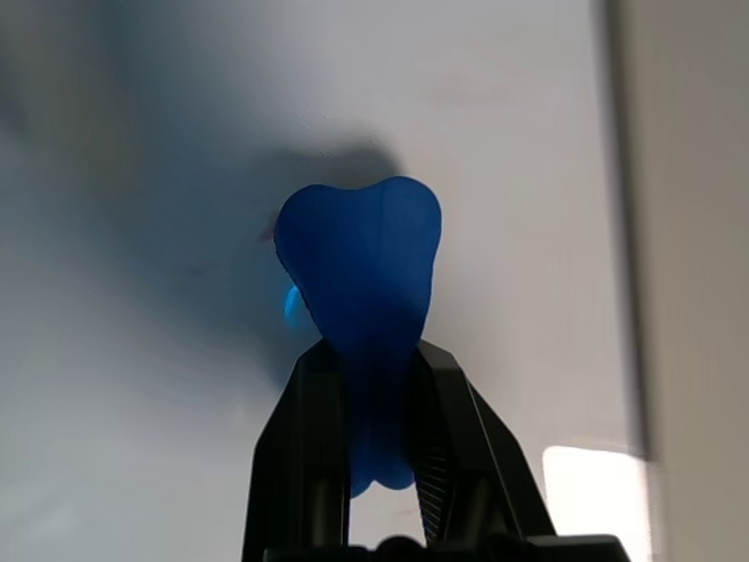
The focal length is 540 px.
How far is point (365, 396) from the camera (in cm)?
12.8
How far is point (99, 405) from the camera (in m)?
0.163
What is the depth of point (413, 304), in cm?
12.8
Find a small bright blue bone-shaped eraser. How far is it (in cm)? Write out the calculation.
Location: (356, 249)
Edges: (354, 189), (383, 483)
Apparent size = √((383 − 354)² + (483 − 189)²) = 295 px
Real size ≈ 7.3 cm
Distance from the camera = focal length × real size ÷ apparent size = 540 × 7.3 ÷ 295 = 13.4 cm
